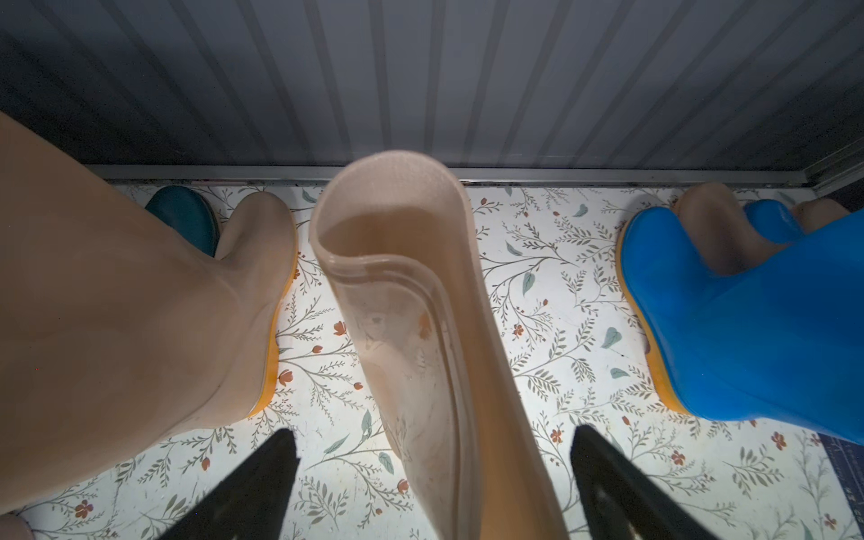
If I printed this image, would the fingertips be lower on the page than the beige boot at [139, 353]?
Yes.

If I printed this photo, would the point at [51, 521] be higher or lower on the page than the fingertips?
In the photo, the point at [51, 521] appears lower than the fingertips.

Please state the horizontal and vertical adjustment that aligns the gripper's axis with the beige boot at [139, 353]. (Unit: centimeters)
Move the gripper 17.8 cm left and 3.8 cm down.

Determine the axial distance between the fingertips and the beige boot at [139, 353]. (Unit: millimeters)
81 mm in the pointing direction.

